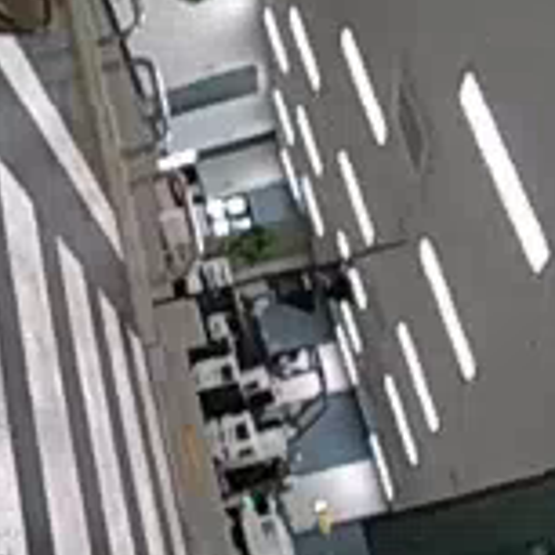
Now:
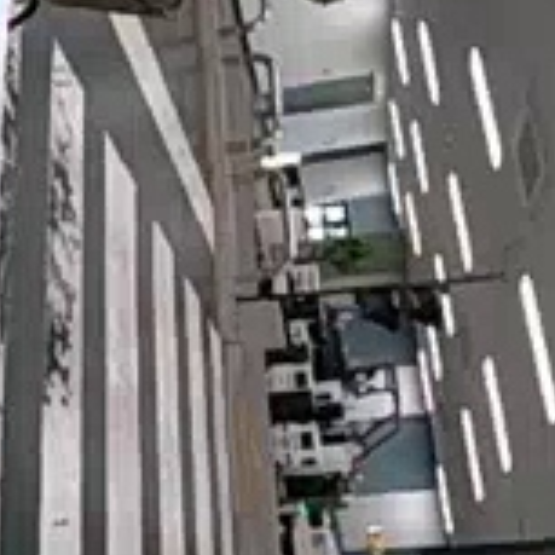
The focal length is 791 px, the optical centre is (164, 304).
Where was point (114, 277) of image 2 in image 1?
[26, 299]
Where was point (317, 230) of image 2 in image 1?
[221, 224]
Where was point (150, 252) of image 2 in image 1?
[58, 269]
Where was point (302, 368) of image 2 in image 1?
[226, 361]
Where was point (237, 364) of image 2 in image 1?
[162, 367]
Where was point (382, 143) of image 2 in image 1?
[272, 131]
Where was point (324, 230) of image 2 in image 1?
[228, 223]
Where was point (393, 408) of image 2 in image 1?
[320, 386]
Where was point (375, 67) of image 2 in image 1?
[254, 57]
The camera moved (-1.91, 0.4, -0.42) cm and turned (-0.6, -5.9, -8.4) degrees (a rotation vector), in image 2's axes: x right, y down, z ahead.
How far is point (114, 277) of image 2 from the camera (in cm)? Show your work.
Match in image 1: (26, 299)
Lens distortion: small
Corrected for the turn = (26, 299) rotated by (0.6, 5.9, 8.4) degrees = (111, 277)
Shift in x = 111 − 114 = -3 px, too small to triangulate
Estimated depth ≈ 395.7 cm
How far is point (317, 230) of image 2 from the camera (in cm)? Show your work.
Match in image 1: (221, 224)
Lens distortion: small
Corrected for the turn = (221, 224) rotated by (0.6, 5.9, 8.4) degrees = (316, 230)
Shift in x = 316 − 317 = -1 px, too small to triangulate
Estimated depth ≈ 791.8 cm
